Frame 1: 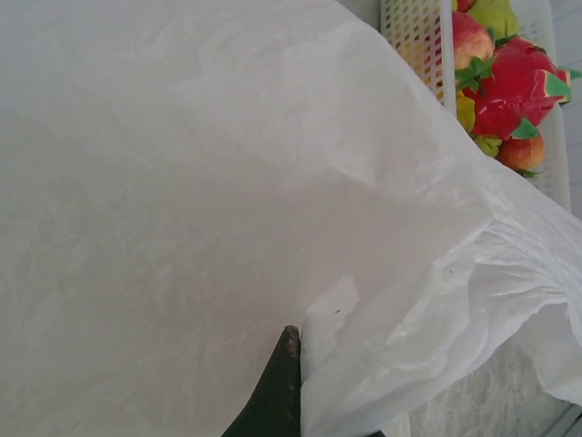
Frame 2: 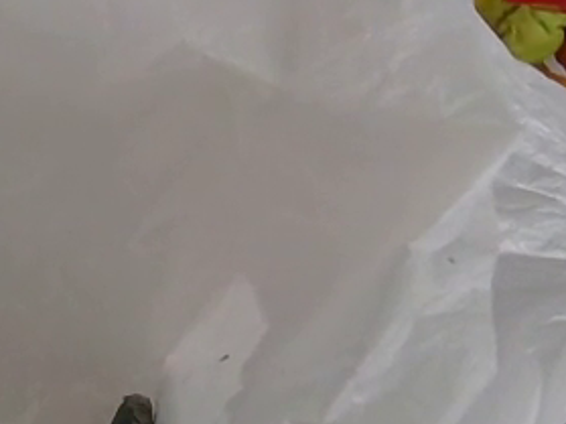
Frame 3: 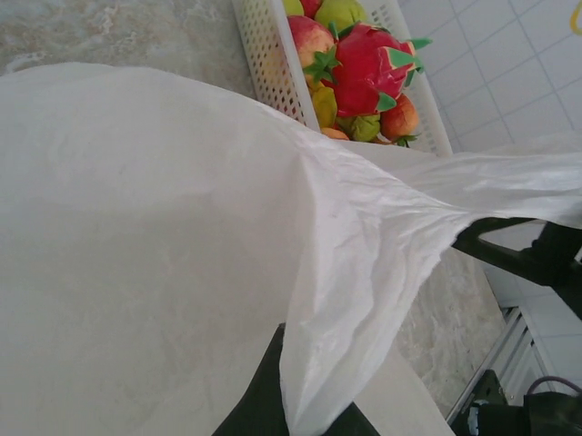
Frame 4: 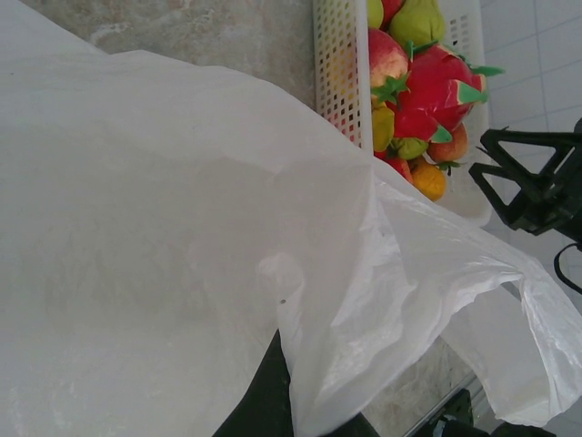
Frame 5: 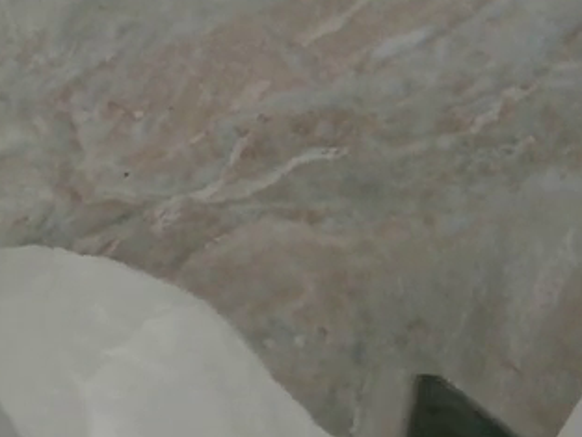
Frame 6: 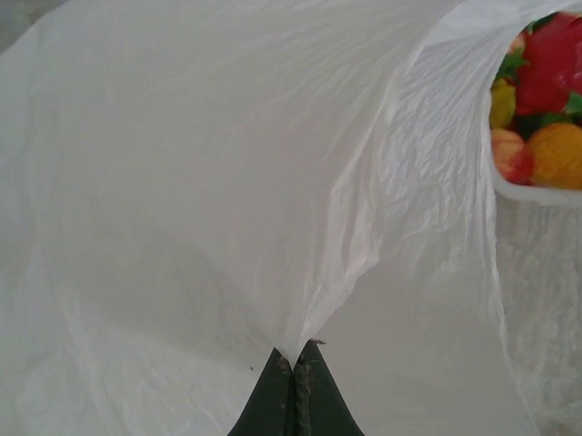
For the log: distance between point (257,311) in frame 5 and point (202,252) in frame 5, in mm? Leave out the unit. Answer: 51
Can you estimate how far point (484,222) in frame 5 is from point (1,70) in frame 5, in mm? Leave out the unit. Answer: 390
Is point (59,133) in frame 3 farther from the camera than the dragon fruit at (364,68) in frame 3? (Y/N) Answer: N
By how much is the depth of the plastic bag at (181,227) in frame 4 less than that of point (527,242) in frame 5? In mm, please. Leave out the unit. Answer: 51
